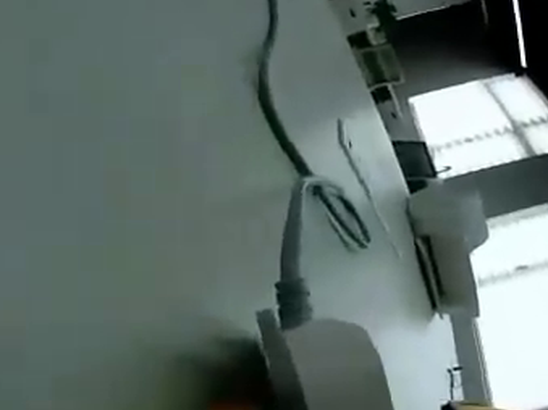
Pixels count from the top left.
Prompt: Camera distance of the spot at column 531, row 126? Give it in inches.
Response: I'd estimate 117.4 in.

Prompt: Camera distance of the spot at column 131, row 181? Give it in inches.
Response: I'd estimate 4.5 in.

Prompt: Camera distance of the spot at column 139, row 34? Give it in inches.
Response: I'd estimate 5.2 in.

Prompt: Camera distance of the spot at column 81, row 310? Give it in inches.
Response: I'd estimate 3.2 in.

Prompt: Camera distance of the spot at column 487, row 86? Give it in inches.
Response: I'd estimate 146.5 in.

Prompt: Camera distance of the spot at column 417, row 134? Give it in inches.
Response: I'd estimate 149.3 in.

